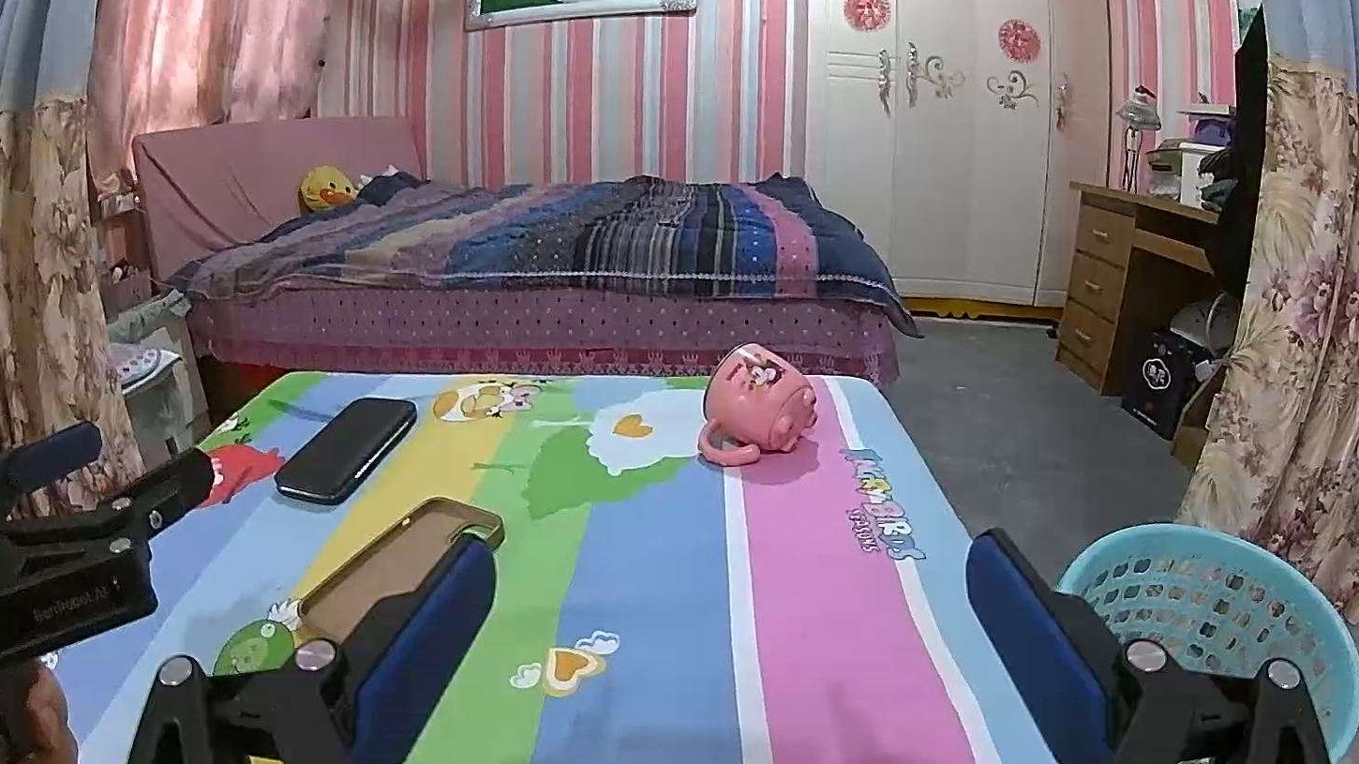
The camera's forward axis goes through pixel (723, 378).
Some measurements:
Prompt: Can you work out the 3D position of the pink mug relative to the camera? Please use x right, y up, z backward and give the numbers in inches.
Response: 1.0, -1.0, -17.7

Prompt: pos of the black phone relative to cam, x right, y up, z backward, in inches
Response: -12.9, -3.4, -15.2

